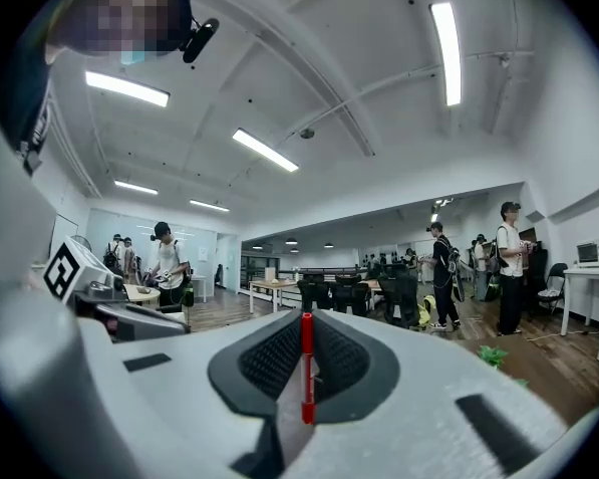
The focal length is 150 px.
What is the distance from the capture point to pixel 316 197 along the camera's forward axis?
3729 mm

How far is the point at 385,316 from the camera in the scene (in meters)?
1.698

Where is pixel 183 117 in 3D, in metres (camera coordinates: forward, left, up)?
(2.034, 2.277, 2.322)

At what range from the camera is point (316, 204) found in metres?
3.715

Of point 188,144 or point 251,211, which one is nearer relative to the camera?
point 188,144

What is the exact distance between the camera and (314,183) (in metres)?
3.817

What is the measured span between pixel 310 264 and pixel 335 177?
10.769ft

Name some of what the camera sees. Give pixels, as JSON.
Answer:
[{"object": "red pen", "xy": [305, 370]}]

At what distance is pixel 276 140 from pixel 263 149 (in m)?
1.073

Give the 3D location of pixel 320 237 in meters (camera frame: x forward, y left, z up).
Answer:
(5.309, -0.743, 0.070)

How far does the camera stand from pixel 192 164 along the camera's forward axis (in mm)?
3473

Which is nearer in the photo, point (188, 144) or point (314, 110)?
point (314, 110)

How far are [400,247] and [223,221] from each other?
6.142 meters

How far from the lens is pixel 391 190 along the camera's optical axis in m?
2.479

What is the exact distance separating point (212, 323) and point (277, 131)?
397.8cm

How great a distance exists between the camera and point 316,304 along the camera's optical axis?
2.352 m

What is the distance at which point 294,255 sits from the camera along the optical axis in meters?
5.777

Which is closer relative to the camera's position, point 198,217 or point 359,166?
point 359,166
